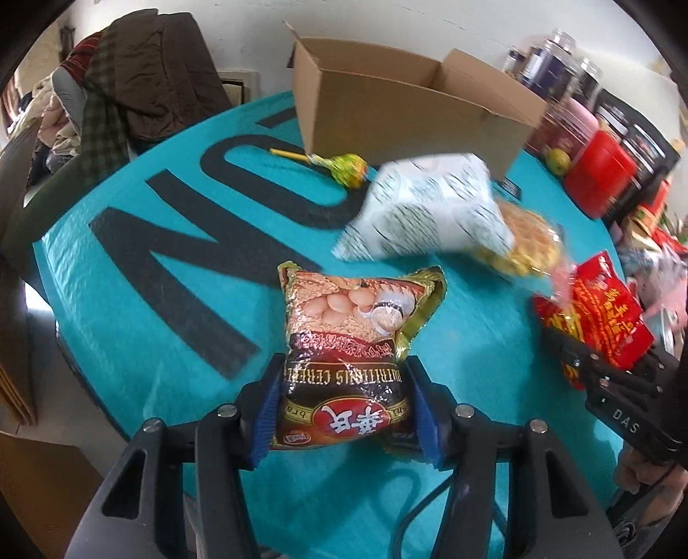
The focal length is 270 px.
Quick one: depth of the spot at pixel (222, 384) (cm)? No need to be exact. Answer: Maybe 11 cm.
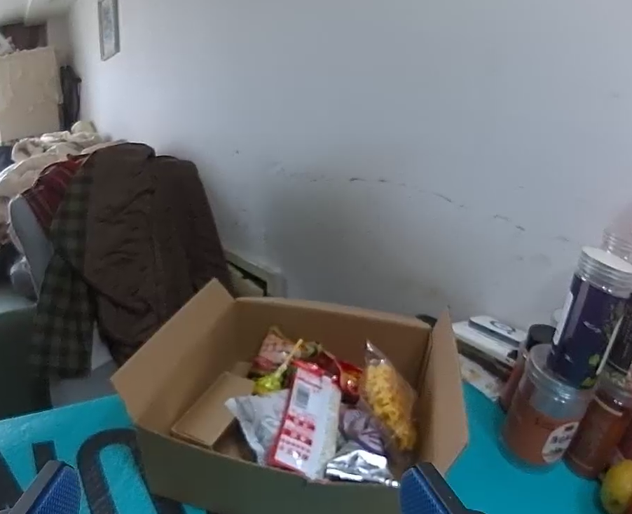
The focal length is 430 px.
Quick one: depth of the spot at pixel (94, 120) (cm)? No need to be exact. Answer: Maybe 226 cm.
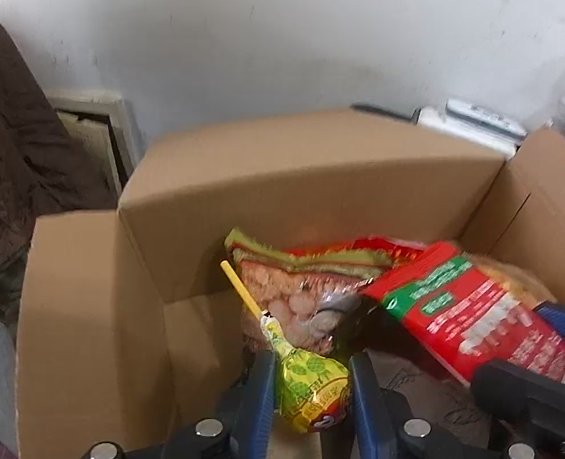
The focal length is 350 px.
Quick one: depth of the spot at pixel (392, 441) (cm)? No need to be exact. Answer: Maybe 7 cm.
